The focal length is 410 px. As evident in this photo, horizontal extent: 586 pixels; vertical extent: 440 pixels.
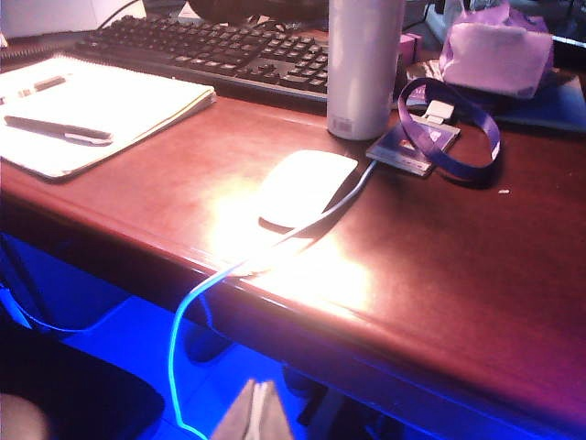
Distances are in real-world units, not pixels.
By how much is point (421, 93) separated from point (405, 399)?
0.359 metres

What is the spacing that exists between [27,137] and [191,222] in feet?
0.772

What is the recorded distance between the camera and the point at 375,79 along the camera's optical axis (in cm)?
38.2

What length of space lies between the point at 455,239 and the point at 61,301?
1.207m

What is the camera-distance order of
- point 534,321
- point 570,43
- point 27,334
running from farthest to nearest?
point 570,43 > point 27,334 > point 534,321

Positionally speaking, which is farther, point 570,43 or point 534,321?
point 570,43

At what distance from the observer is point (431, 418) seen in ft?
0.757

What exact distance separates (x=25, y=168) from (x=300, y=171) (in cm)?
25.2

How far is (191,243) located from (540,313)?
0.229 meters

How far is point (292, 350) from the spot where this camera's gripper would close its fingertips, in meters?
0.174

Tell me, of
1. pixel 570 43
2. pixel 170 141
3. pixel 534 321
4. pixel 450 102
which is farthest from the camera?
pixel 570 43

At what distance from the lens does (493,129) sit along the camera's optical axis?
1.346ft

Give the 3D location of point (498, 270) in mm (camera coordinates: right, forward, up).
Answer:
(129, 272, -32)

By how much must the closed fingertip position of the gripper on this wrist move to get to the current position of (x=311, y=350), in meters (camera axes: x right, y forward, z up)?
(0.016, 0.160, -0.041)

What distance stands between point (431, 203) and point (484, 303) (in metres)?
0.105

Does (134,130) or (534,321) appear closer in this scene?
(534,321)

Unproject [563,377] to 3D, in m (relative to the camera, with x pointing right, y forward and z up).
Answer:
(0.133, 0.212, -0.079)

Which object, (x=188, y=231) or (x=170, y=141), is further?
(x=170, y=141)

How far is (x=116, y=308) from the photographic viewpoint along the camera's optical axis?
1.358 m

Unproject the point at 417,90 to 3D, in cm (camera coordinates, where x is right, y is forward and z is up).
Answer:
(13.5, 48.3, 15.1)

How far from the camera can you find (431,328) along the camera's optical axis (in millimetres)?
237

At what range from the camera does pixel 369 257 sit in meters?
0.285

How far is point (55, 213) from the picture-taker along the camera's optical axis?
335 millimetres

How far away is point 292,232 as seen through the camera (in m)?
0.288

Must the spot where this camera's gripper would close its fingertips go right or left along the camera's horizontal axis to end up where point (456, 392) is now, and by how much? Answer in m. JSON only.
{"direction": "right", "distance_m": 0.090}

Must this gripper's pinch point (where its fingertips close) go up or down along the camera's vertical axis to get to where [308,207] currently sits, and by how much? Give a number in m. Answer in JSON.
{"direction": "up", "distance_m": 0.048}

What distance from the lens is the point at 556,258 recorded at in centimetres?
28.0
